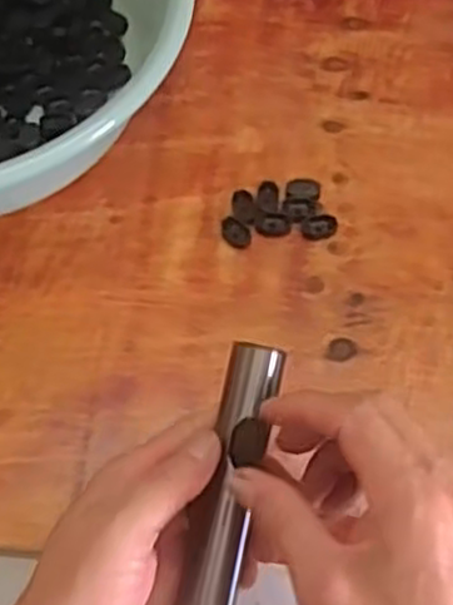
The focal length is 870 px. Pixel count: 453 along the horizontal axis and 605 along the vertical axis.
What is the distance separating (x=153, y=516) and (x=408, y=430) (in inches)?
4.31

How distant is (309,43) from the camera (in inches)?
23.71

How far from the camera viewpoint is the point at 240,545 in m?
0.394

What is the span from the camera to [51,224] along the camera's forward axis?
53.3cm

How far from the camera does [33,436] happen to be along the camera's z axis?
47.7 cm

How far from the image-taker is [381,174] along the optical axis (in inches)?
21.74

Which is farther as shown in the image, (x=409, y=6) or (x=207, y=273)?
(x=409, y=6)

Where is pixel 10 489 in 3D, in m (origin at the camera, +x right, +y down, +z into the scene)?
(-0.112, 0.096, 0.465)

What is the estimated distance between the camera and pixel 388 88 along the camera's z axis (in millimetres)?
585

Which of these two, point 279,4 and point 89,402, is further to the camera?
point 279,4

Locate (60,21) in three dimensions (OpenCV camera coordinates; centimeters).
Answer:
(-11.5, -19.5, 59.4)

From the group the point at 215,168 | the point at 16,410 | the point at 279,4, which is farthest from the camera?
the point at 279,4

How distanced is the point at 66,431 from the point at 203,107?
233 millimetres

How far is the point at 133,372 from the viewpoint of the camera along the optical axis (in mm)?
495

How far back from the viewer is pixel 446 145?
22.04 inches

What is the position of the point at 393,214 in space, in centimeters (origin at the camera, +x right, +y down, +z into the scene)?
(10.5, -5.5, 53.8)

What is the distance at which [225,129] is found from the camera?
56.8cm

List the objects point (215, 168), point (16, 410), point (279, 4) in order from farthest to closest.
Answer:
point (279, 4) → point (215, 168) → point (16, 410)

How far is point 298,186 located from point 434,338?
0.127 m

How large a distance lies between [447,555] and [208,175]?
0.297 m

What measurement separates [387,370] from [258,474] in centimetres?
15.2

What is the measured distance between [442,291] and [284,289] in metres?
0.094
